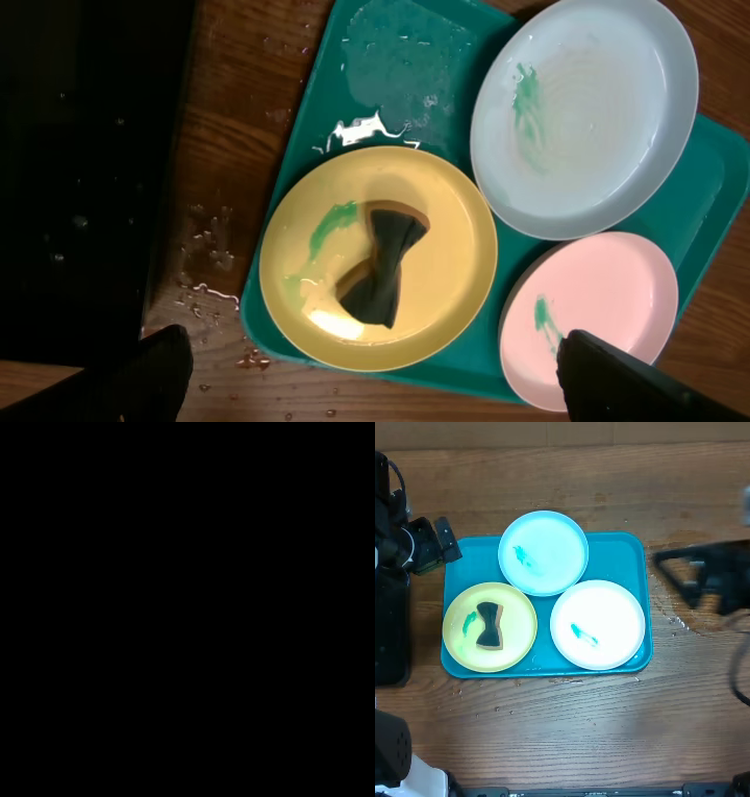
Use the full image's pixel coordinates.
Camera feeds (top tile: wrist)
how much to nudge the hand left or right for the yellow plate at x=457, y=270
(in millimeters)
About 70 mm right, I think.
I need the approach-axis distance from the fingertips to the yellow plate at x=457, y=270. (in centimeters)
The yellow plate at x=457, y=270: 20.0 cm.
